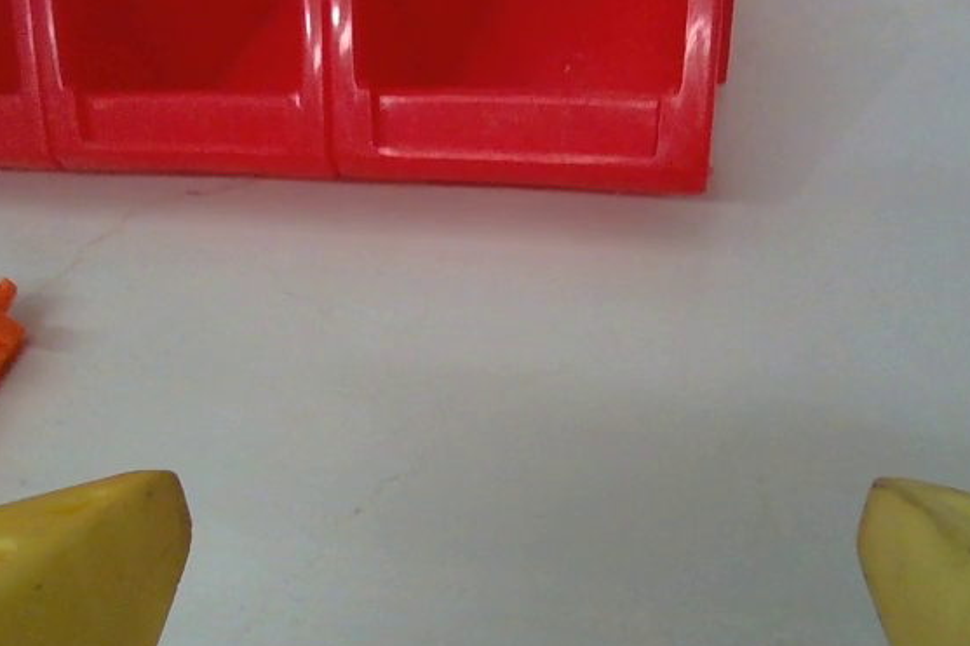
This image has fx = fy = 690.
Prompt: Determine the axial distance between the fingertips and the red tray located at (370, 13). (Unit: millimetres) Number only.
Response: 165

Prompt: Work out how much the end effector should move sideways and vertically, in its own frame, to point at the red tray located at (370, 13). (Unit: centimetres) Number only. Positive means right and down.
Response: [-5.0, -4.6]

